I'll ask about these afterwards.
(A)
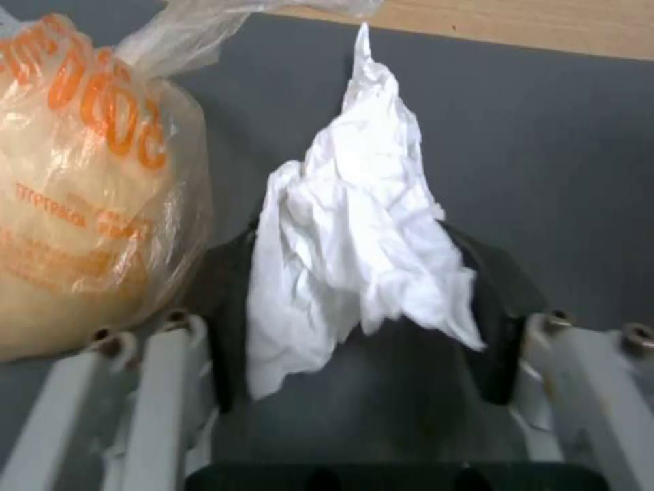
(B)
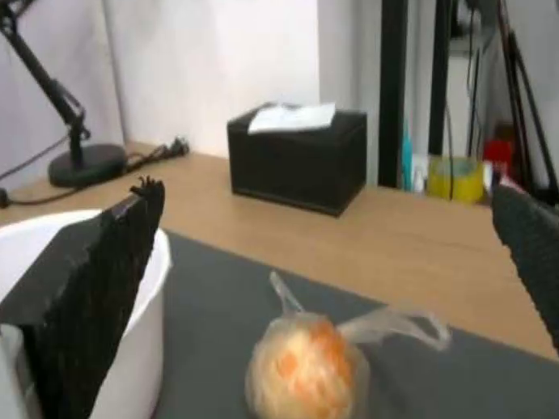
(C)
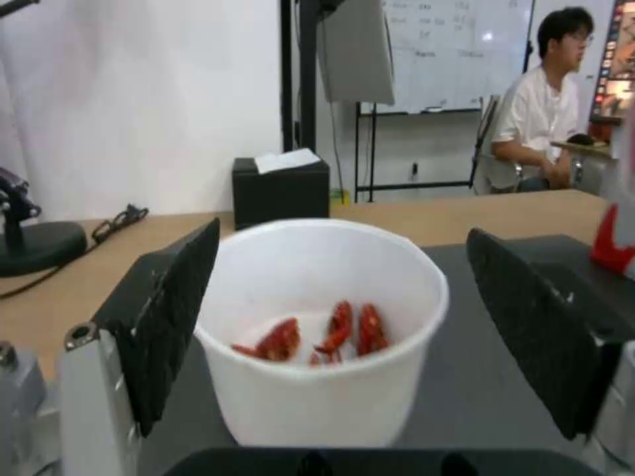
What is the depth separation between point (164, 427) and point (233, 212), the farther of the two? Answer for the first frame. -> 2.9 inches
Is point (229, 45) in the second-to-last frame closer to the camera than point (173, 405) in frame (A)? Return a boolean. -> false
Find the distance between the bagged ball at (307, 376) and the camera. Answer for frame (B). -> 11.5 inches
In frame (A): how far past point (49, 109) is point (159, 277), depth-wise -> 0.9 inches
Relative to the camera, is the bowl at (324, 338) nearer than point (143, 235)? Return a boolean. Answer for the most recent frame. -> true
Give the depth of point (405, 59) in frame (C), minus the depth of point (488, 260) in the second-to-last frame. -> 90.7 inches
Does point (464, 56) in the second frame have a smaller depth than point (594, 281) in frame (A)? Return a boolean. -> false
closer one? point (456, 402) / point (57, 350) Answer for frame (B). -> point (57, 350)
